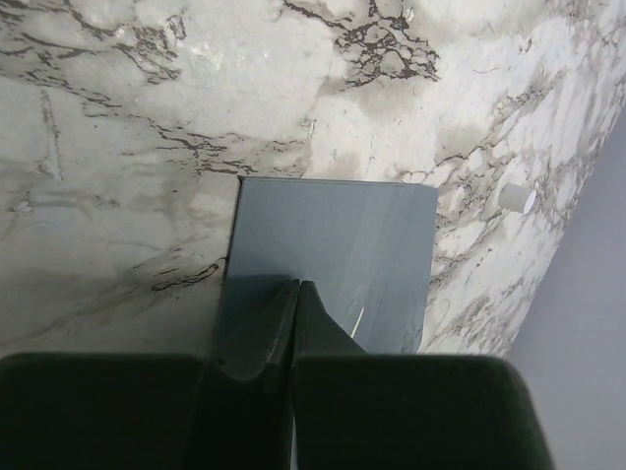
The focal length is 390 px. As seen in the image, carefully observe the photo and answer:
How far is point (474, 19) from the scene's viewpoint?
175mm

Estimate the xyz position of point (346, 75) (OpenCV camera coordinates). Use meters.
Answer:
(0.011, -0.054, 0.130)

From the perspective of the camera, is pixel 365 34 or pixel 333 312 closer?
pixel 365 34

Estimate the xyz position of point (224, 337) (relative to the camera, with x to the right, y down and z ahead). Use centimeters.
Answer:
(-3.1, 3.6, 13.5)

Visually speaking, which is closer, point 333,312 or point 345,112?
point 345,112

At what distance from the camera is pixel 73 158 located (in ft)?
0.268

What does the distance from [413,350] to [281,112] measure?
22.2cm

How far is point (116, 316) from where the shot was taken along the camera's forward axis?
4.05 inches

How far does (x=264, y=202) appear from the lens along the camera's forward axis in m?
0.125

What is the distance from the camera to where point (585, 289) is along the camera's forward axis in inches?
24.68

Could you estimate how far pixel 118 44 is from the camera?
80 millimetres

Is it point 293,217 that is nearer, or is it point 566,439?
point 293,217

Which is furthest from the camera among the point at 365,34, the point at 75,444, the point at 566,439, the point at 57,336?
the point at 566,439

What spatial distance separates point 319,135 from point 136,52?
63 mm

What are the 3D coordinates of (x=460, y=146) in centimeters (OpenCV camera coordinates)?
(8.2, -4.9, 21.4)

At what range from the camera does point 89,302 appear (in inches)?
3.78

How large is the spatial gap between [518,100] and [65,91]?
0.260 m

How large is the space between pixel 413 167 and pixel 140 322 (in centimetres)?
13.7

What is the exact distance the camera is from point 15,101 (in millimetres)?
71

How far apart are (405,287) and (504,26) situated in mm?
149

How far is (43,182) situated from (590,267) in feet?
2.443

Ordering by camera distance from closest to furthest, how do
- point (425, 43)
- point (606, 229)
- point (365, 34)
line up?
point (365, 34) < point (425, 43) < point (606, 229)

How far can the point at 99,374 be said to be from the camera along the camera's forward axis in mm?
33
